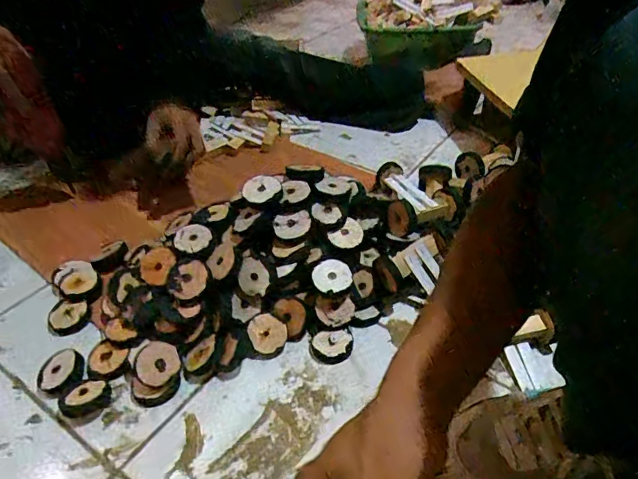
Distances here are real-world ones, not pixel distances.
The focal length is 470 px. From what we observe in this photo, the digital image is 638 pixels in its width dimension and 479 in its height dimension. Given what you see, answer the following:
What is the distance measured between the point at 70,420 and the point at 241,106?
0.664 metres

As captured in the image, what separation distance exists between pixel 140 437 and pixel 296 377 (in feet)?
0.571

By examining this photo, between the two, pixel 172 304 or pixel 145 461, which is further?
pixel 172 304

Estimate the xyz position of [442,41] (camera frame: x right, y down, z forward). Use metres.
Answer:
(0.270, -0.432, 1.014)

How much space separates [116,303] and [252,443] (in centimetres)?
24.5

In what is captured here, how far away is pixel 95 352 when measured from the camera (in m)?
0.579

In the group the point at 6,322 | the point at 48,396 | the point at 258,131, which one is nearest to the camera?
the point at 48,396

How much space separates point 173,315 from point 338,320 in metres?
0.195

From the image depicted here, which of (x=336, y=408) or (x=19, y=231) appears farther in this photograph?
(x=19, y=231)

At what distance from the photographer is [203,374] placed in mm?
553

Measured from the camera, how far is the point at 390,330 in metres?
0.599

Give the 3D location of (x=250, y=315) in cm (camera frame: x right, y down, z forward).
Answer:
(-8.2, 9.2, 57.6)

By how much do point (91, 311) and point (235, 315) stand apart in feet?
0.641

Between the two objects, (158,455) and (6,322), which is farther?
(6,322)

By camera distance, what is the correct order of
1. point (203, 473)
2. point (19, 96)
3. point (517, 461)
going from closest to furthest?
1. point (517, 461)
2. point (203, 473)
3. point (19, 96)

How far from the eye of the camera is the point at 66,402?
0.527 metres

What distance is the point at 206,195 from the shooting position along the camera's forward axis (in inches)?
36.48

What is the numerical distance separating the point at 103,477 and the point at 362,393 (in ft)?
0.904

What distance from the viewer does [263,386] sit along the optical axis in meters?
0.546

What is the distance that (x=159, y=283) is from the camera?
580 mm

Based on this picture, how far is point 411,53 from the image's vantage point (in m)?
0.996

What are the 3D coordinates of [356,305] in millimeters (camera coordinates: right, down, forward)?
(48, 85, 600)

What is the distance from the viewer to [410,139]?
93.6 cm
